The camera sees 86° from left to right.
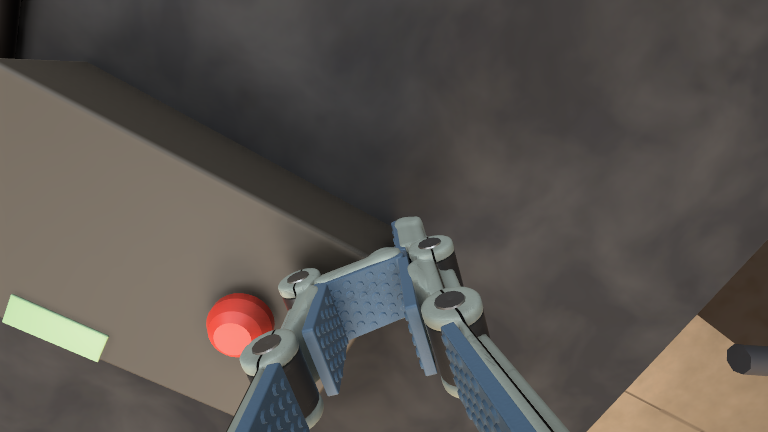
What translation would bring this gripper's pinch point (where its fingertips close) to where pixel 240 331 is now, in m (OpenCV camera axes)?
(-0.055, 0.022, -0.013)

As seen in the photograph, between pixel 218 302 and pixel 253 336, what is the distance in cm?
2.0

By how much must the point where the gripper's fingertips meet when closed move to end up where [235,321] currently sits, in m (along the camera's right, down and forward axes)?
(-0.056, 0.018, -0.013)

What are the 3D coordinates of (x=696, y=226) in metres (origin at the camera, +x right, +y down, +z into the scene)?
(0.159, 0.005, 0.212)

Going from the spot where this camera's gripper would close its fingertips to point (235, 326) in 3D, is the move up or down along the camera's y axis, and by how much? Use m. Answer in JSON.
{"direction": "down", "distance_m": 0.020}

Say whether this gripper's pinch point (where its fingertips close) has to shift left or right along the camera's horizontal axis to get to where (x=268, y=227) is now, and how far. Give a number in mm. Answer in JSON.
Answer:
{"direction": "left", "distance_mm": 45}

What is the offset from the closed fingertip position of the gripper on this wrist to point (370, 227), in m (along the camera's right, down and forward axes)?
(-0.007, -0.016, 0.023)

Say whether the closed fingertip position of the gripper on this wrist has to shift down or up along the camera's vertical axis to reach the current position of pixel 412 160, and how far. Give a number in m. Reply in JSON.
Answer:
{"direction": "up", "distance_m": 0.048}

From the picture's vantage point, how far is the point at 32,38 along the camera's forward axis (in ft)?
0.598

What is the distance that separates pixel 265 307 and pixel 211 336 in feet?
0.072

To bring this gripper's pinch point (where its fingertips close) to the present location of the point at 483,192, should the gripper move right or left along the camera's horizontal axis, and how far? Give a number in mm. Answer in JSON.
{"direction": "right", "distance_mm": 48}

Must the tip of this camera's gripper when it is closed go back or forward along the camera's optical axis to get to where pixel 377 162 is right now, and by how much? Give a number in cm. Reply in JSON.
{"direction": "forward", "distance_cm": 3.2}

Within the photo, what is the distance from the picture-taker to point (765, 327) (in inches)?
27.71

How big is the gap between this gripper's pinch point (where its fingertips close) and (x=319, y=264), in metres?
0.027

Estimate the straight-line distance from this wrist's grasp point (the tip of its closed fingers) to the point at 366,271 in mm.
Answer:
25

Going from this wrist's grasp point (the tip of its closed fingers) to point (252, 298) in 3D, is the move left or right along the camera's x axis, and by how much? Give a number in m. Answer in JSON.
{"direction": "left", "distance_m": 0.052}

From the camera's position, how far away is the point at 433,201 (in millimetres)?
207

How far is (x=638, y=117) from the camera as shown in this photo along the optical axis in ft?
0.637

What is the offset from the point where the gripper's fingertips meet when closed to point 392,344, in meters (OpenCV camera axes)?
(0.004, 0.051, 0.065)

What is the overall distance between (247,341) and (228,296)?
0.019m
